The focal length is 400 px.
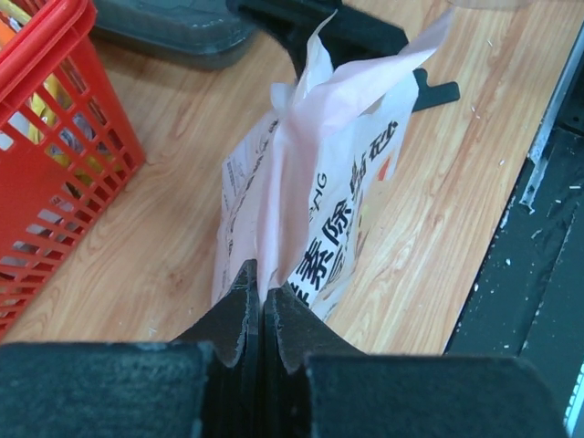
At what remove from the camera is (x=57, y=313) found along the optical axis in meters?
0.40

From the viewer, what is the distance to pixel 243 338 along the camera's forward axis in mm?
78

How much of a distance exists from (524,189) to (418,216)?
0.12 meters

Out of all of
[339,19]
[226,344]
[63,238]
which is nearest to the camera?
[226,344]

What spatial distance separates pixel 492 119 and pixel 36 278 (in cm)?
51.8

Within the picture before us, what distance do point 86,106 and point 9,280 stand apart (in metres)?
0.18

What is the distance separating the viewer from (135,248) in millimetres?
415

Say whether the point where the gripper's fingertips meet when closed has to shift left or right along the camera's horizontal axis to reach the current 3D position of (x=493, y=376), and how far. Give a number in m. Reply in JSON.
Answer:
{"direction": "right", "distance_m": 0.028}

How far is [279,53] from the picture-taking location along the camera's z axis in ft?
1.55

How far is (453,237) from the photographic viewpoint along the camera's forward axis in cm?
42.7

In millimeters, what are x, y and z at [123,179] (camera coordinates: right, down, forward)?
(-180, -42, 409)

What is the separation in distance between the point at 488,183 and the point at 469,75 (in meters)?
0.13

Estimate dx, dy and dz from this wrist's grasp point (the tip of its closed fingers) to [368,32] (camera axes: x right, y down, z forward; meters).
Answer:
(0.047, -0.105, 0.037)

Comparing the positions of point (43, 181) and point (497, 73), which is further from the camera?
point (497, 73)

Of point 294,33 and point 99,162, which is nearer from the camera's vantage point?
point 294,33

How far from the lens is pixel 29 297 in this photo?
0.38 metres

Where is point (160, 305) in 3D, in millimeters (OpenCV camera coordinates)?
(-138, 90, 403)

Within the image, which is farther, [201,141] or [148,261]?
[201,141]

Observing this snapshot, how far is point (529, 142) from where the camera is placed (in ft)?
1.49

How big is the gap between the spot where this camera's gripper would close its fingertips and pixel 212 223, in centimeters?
28.6

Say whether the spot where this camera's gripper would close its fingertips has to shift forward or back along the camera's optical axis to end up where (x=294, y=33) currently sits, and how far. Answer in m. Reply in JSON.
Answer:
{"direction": "forward", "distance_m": 0.027}

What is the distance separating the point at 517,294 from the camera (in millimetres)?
413

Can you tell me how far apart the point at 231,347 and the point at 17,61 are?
0.686ft

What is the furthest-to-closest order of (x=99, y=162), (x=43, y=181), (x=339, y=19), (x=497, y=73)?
1. (x=497, y=73)
2. (x=99, y=162)
3. (x=43, y=181)
4. (x=339, y=19)

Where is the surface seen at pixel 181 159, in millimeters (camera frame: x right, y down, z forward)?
(-126, -68, 440)

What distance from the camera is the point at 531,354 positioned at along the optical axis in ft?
1.30

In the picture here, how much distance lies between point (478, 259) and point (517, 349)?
0.305ft
